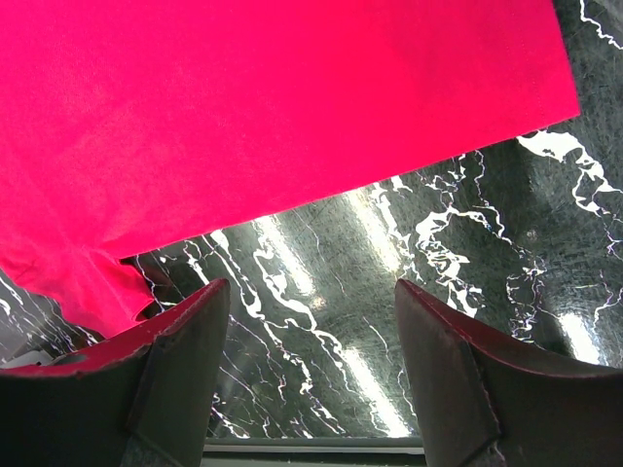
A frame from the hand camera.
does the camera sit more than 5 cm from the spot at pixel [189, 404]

yes

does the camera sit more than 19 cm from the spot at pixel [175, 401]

no

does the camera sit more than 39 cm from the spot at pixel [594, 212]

no

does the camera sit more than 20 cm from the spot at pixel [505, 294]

yes

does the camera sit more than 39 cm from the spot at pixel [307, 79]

no

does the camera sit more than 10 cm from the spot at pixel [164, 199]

yes

